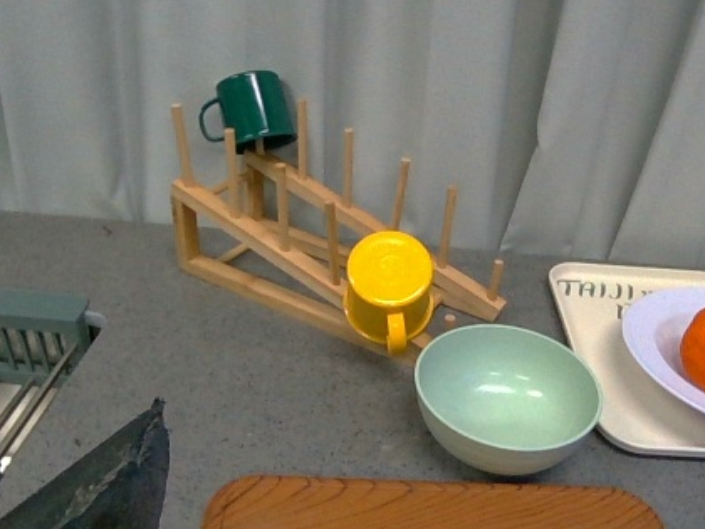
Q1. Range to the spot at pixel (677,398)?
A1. The camera is 562 mm from the spot at pixel (677,398).

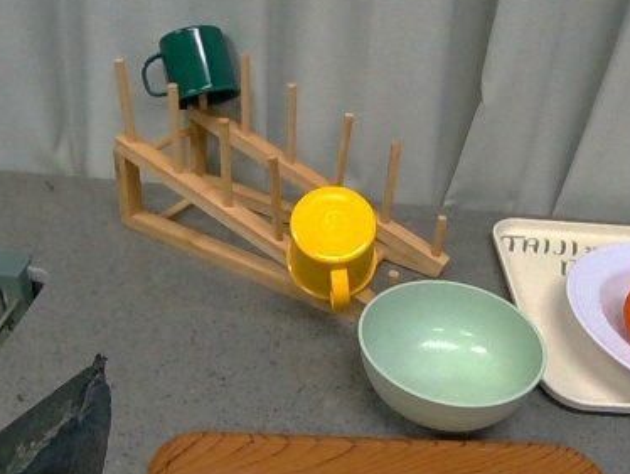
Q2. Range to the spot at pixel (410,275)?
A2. The camera is 662 mm from the spot at pixel (410,275).

